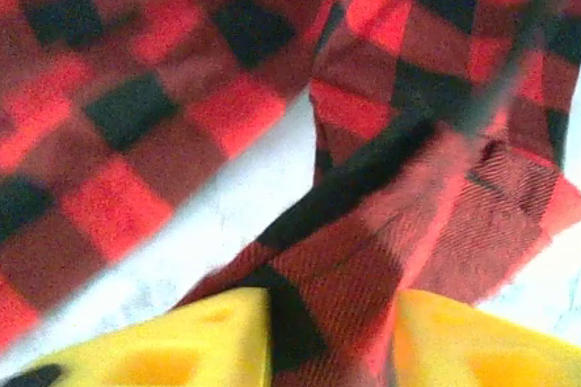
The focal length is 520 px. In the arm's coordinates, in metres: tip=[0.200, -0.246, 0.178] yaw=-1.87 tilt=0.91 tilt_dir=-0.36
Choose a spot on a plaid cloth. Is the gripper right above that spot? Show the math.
Plaid cloth: at (125, 7)
Going straight down, the gripper lands at: (331, 316)
Error right in the image ≈ -0.111 m
Error up in the image ≈ 0.186 m
Image right, in the arm's axes = (cos(yaw), sin(yaw)) = (cos(-1.87), sin(-1.87)) = (-0.295, -0.956)
Image up, in the arm's axes = (-sin(yaw), cos(yaw)) = (0.956, -0.295)
Move = error right × image right + error up × image up = -0.111 × (-0.295, -0.956) + 0.186 × (0.956, -0.295) = (0.211, 0.051) m
Goal = tip + move = (0.200, -0.246) + (0.211, 0.051) = (0.411, -0.195) m
Length of the move = √(0.211² + 0.051²) = 0.217 m
Lined up (within 0.02 m)? 0.217 ≥ 0.02, so no
